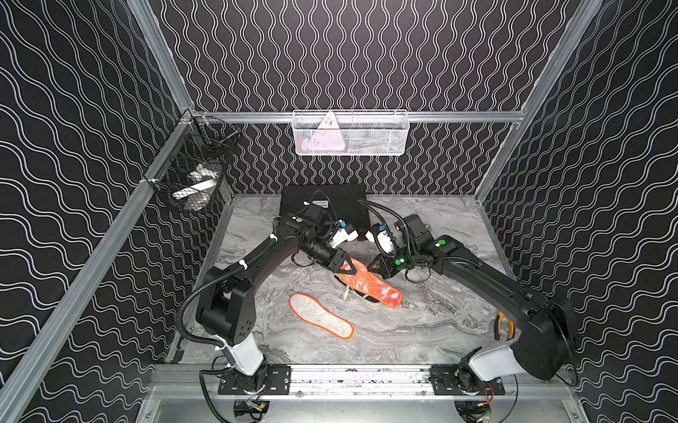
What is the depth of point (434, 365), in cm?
79.0
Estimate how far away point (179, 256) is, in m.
0.90
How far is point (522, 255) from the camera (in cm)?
98.1
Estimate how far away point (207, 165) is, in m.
0.92
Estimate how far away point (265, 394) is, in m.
0.73
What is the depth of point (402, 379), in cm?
77.2
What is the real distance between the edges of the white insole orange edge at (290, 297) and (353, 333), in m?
0.24
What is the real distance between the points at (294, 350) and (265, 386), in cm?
12.2
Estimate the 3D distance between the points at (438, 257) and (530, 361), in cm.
23.6
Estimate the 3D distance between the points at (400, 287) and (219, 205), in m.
0.87
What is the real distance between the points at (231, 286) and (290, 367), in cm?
42.8
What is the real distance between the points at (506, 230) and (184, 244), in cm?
123.6
